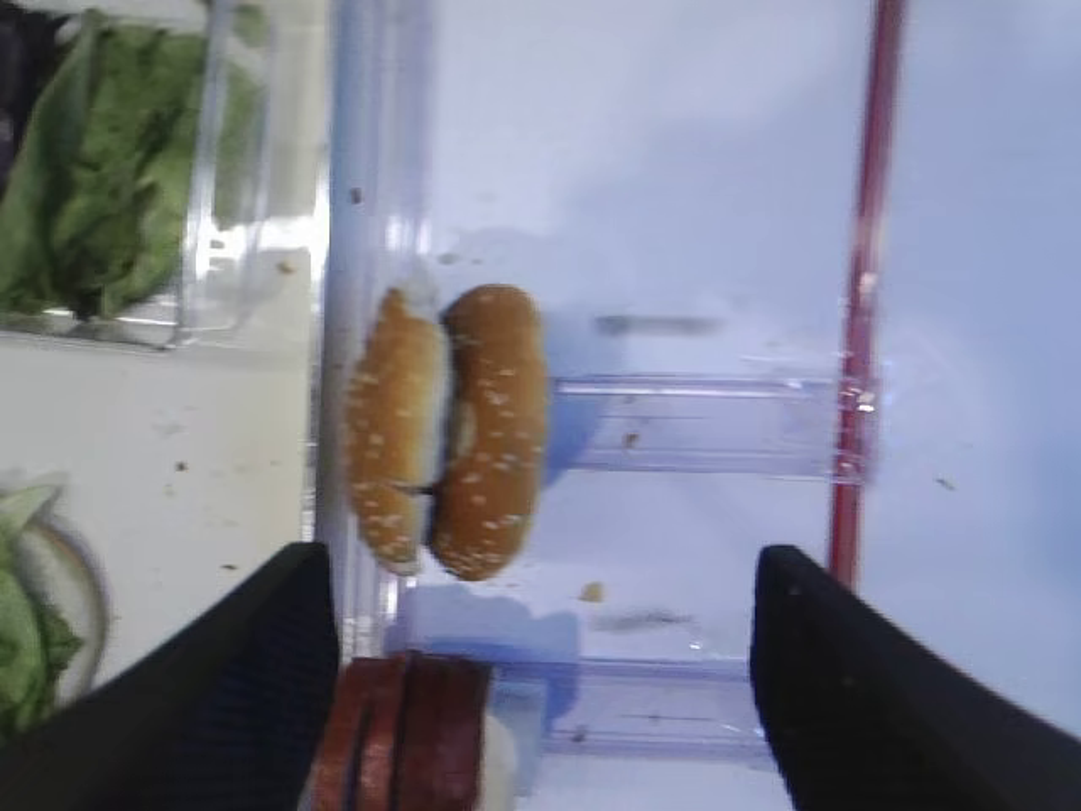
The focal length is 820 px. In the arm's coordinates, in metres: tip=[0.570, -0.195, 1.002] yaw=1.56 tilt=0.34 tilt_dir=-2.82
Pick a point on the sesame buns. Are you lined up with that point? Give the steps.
Sesame buns: at (500, 423)
Going straight down, the gripper lands at: (597, 438)
Offset right in the image ≈ -0.023 m
Offset up in the image ≈ 0.015 m
Image right, in the arm's axes = (cos(yaw), sin(yaw)) = (cos(1.56), sin(1.56)) = (0.011, 1.000)
Image up, in the arm's axes = (-sin(yaw), cos(yaw)) = (-1.000, 0.011)
Move = offset right * image right + offset up * image up = -0.023 * (0.011, 1.000) + 0.015 * (-1.000, 0.011) = (-0.015, -0.023) m
Target = tip + move = (0.570, -0.195) + (-0.015, -0.023) = (0.555, -0.218) m
Distance to move = sqrt((-0.015)^2 + (-0.023)^2) = 0.027 m
Lined up (within 0.02 m)? 0.027 >= 0.02, so no
